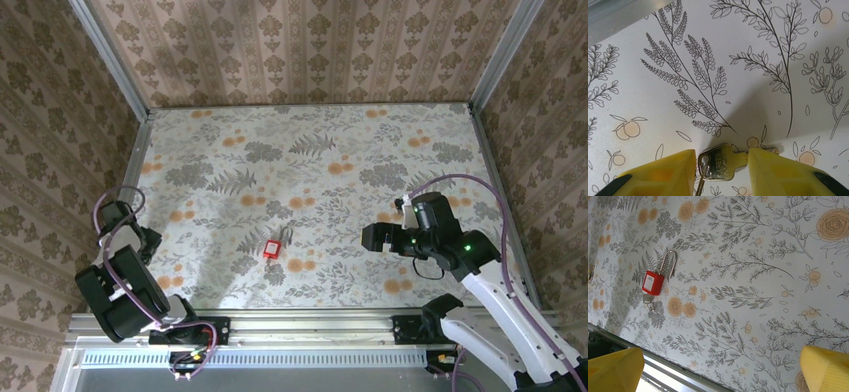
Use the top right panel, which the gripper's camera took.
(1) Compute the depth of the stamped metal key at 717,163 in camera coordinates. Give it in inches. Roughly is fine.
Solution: 4 in
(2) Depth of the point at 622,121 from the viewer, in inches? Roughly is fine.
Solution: 4 in
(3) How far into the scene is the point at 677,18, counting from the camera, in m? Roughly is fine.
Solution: 0.08 m
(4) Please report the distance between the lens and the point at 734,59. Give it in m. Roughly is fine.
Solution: 0.09 m
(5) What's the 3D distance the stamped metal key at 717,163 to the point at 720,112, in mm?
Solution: 32 mm
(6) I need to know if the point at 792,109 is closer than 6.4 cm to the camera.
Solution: no
